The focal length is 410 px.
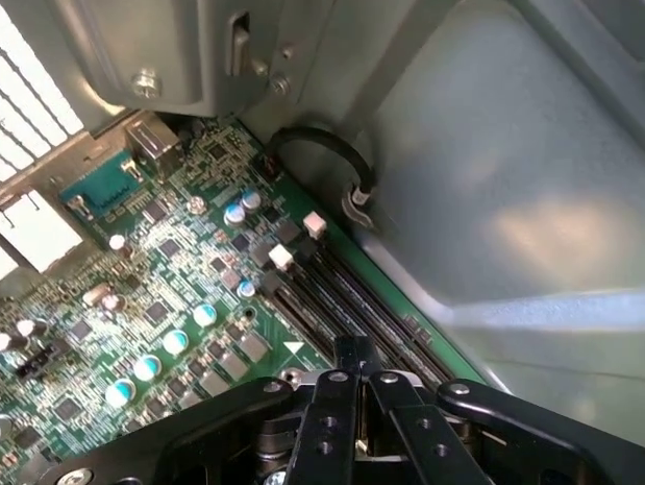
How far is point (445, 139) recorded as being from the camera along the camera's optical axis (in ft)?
0.36

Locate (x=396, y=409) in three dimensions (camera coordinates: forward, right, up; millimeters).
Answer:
(92, 17, -38)

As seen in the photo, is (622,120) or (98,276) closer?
(622,120)

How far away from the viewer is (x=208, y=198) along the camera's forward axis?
0.18 metres

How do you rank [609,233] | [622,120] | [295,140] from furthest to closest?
[295,140]
[609,233]
[622,120]

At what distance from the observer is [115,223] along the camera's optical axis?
167 mm

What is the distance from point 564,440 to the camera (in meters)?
0.08

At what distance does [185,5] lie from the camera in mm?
88

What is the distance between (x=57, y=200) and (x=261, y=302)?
0.09 m

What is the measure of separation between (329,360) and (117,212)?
0.11 metres

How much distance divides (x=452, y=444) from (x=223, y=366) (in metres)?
0.10

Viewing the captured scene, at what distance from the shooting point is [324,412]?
90 millimetres

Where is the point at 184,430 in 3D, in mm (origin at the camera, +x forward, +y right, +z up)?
(86, -29, -40)

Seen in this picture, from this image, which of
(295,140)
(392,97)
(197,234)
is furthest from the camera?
(197,234)

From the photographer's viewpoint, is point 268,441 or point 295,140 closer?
point 268,441

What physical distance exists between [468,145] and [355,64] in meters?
0.04

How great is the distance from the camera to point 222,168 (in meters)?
0.18

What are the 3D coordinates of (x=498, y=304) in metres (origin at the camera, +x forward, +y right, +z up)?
(0.150, 0.065, -0.023)

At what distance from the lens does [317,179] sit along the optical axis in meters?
0.18

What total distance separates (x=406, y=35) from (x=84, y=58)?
0.08m

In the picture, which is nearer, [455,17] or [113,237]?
[455,17]

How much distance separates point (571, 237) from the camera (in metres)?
0.10

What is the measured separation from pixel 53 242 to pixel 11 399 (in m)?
0.06
